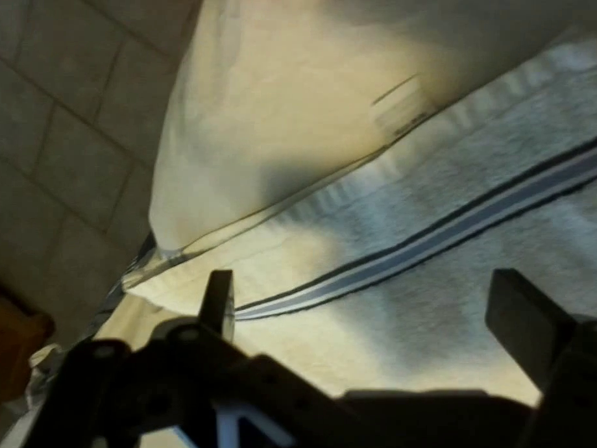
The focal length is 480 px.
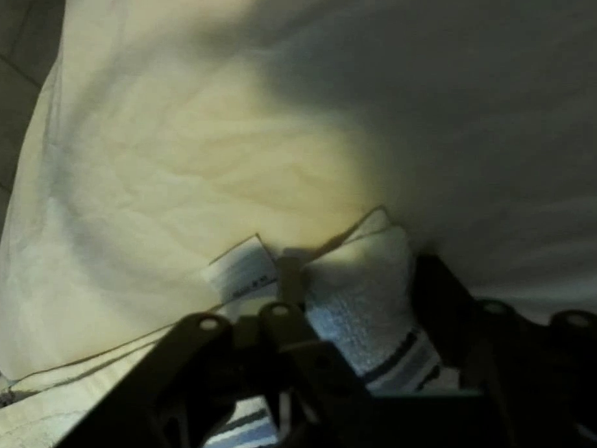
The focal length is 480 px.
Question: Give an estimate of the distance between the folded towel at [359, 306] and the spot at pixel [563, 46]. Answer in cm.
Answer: roughly 10.3 cm

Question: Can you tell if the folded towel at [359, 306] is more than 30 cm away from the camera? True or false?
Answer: false

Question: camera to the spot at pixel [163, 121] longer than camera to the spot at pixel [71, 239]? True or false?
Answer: false

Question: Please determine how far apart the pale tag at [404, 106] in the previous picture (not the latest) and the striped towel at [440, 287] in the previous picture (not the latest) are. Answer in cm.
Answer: roughly 9.3 cm

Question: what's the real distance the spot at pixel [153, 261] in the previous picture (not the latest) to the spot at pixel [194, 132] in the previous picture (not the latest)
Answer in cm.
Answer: roughly 18.7 cm

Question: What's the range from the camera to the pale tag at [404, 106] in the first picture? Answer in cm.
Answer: roughly 22.0 cm

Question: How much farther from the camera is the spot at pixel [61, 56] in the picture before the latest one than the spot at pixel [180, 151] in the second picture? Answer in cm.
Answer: 116.7 cm

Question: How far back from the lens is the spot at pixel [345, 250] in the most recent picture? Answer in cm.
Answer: roughly 16.5 cm

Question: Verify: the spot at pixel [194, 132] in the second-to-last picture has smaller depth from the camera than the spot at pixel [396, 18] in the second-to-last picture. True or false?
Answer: false

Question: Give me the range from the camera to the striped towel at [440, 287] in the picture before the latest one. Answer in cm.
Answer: roughly 24.5 cm

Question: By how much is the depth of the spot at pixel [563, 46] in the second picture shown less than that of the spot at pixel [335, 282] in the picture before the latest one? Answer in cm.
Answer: 12.1 cm

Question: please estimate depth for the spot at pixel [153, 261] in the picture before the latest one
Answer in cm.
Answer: roughly 43.0 cm

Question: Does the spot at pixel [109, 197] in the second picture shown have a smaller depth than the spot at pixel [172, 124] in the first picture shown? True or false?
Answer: true

